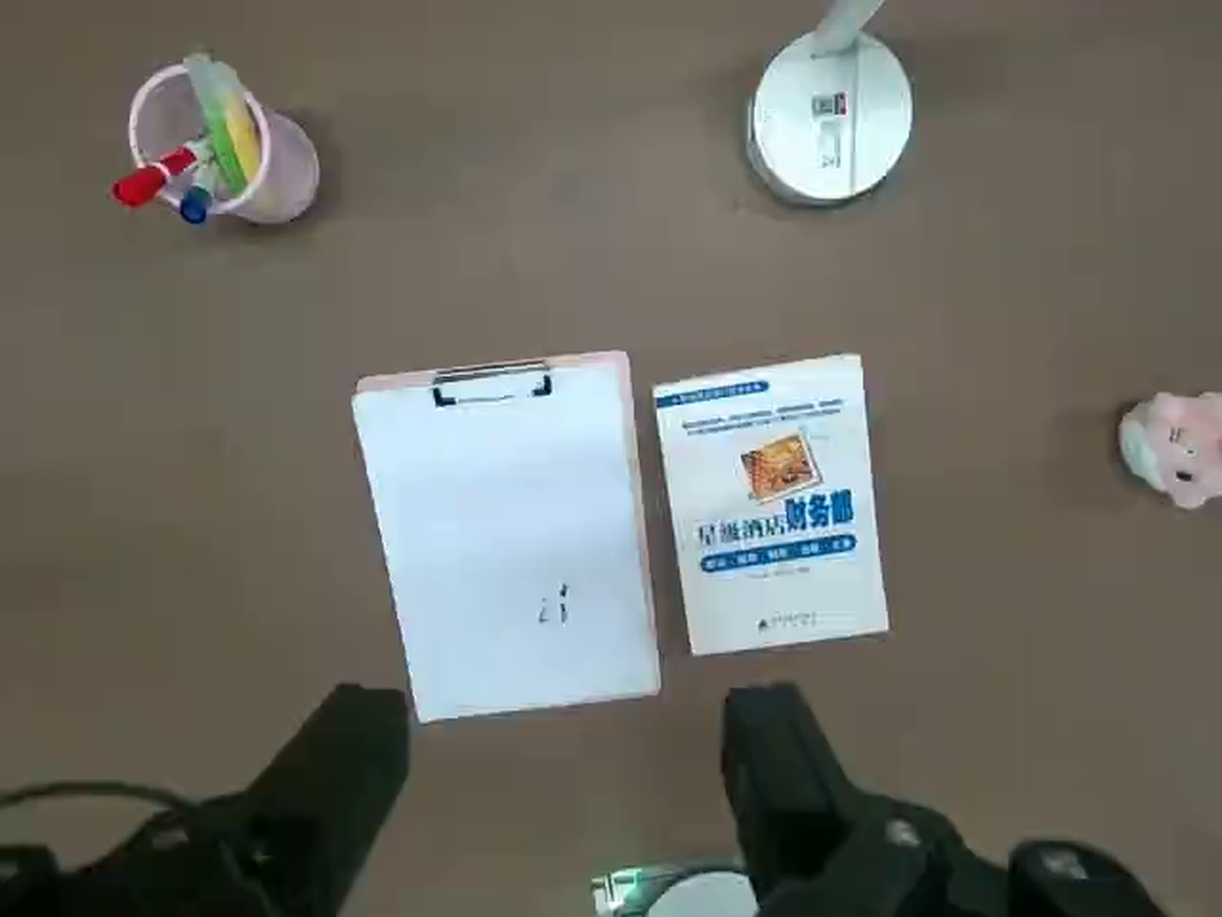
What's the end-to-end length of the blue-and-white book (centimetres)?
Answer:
24.5 cm
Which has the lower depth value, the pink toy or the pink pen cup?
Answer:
The pink pen cup
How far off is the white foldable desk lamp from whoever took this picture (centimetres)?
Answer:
54.0 cm
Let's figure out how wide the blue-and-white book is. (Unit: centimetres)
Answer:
17.0 cm
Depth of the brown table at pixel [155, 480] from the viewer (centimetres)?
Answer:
61.8 cm
